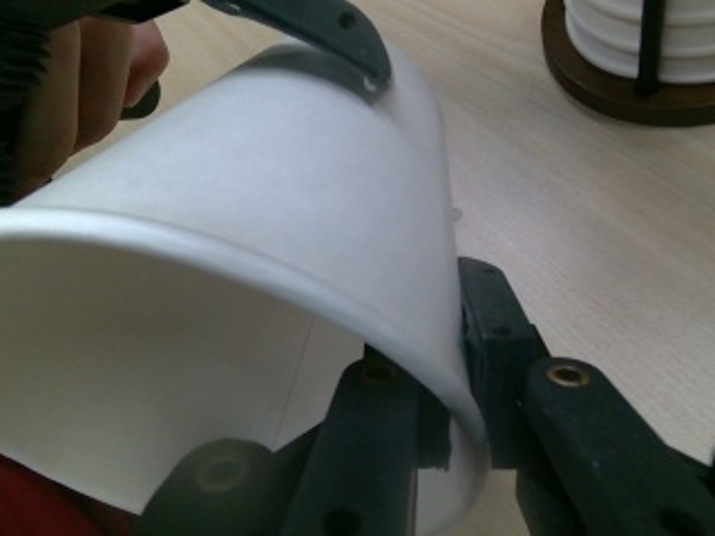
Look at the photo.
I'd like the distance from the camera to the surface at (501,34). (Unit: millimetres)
Close to 222 mm.
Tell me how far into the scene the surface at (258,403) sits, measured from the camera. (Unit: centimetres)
The surface at (258,403) sits about 12.5 cm away.
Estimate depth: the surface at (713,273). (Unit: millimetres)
Roughly 147 mm.
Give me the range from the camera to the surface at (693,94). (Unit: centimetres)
The camera is 16.1 cm from the surface at (693,94).
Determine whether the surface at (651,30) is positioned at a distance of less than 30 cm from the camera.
Yep
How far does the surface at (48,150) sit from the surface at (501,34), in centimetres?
Close to 19.0 cm.
